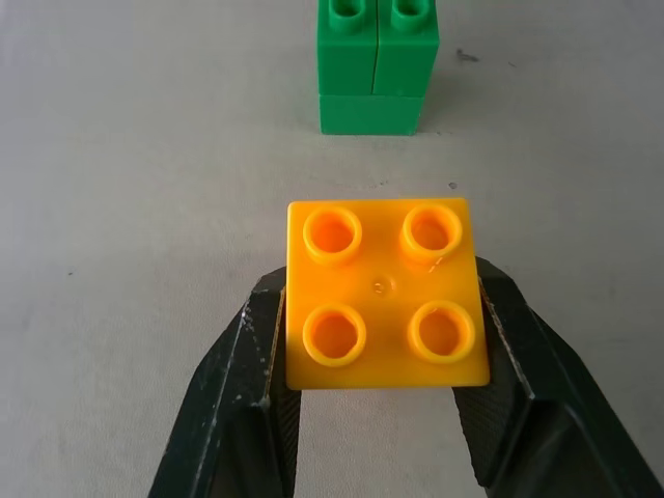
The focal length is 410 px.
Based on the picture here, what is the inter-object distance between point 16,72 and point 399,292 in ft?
0.52

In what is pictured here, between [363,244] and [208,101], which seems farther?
[208,101]

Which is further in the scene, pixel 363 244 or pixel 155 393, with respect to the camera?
pixel 155 393

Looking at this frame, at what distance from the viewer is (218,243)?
12.3 cm

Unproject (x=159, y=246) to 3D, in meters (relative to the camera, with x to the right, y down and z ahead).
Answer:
(-0.052, -0.001, 0.123)

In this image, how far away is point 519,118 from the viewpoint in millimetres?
134

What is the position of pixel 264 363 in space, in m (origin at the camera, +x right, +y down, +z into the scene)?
(-0.011, 0.018, 0.064)

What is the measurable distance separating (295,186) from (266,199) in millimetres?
10

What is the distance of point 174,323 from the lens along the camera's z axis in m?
0.12

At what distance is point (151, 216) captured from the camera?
0.13 m

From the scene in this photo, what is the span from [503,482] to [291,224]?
0.06 metres

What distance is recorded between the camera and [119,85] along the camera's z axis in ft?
0.46

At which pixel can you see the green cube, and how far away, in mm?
(379,74), 115 mm

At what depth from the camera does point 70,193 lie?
12.8 centimetres

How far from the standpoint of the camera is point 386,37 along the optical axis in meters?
0.11

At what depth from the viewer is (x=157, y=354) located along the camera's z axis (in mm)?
112

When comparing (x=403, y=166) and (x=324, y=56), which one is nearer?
(x=324, y=56)
